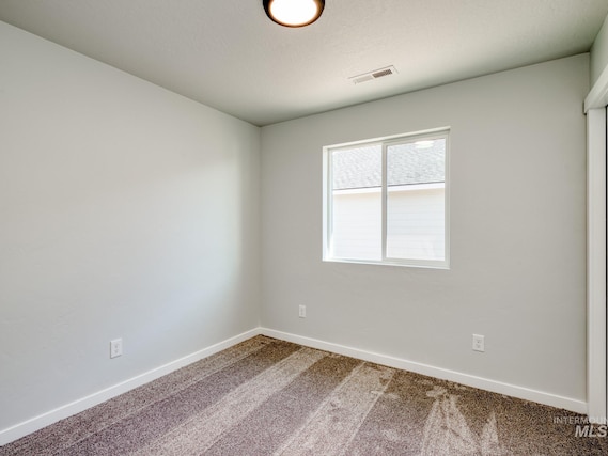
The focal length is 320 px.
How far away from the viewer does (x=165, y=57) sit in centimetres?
221

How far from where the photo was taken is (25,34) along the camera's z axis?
1.89m

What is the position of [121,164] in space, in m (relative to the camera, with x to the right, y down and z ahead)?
(-1.43, -0.49, 2.41)

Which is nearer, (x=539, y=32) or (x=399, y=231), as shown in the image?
(x=539, y=32)

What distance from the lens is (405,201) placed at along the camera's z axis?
2989 mm

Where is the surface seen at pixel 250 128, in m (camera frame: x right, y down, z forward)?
(-0.63, -1.17, 3.70)

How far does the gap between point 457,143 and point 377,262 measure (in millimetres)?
1254

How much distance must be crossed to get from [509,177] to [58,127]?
10.6 ft

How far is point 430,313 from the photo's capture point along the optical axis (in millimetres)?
2788

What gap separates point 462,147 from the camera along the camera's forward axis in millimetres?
2648

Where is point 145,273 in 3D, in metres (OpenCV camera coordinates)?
(-1.32, 0.38, 2.58)

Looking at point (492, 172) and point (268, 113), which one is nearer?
point (492, 172)

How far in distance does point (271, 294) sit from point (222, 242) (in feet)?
2.91

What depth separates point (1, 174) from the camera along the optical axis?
181 cm

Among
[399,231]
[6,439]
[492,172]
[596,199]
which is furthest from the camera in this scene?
[399,231]

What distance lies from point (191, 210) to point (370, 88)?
1.96 metres

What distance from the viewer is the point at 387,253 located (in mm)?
3069

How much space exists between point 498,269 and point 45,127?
3.37m

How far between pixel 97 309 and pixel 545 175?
11.1ft

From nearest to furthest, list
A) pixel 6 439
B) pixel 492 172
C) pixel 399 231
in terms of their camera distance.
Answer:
pixel 6 439 → pixel 492 172 → pixel 399 231

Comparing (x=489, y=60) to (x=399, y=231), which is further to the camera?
(x=399, y=231)

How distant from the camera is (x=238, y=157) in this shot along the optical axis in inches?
139

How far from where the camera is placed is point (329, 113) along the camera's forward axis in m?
3.32
